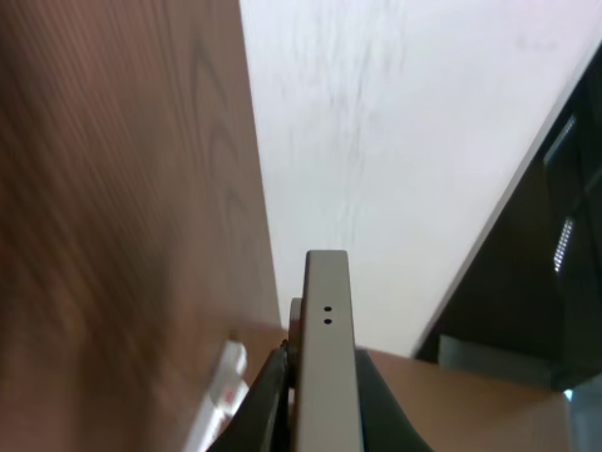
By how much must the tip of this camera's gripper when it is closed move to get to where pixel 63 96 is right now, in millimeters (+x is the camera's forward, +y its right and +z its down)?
(156, -146, -111)

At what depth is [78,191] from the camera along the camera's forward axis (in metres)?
0.281

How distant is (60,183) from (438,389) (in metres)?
1.001

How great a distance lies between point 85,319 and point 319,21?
362 millimetres

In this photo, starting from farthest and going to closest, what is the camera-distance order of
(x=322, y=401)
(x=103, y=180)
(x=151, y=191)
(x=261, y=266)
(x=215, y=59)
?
(x=261, y=266), (x=215, y=59), (x=151, y=191), (x=103, y=180), (x=322, y=401)

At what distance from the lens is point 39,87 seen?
234 mm

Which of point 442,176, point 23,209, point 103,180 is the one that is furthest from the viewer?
point 442,176

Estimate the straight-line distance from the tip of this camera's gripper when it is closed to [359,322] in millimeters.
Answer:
953

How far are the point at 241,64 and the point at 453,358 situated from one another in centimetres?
92.0

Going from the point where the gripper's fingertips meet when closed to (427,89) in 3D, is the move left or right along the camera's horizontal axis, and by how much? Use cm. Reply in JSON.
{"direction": "right", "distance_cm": 14.0}

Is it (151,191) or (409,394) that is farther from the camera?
(409,394)

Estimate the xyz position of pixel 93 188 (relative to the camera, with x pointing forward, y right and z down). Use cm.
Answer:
(29.5, -14.4, -2.6)

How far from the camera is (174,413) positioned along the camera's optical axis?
54.0cm

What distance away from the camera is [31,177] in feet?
0.797

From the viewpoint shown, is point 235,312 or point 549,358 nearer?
point 235,312

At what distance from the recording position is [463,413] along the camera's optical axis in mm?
964

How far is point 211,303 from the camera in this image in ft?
1.902

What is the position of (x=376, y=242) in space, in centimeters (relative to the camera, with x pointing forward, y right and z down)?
(73.2, 13.9, 3.1)

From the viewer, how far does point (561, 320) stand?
788mm

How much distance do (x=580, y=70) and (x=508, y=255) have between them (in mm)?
343

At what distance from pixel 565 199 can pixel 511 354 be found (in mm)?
673

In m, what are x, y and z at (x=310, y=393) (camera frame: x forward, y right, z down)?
(0.072, 0.002, 0.030)

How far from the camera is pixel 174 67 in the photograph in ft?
1.165

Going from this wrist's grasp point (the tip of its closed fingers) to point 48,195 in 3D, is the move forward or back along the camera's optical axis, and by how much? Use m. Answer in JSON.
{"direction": "forward", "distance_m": 0.163}

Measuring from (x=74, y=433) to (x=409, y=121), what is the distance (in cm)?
46.6

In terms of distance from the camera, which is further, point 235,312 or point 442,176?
point 235,312

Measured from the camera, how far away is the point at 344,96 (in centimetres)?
50.3
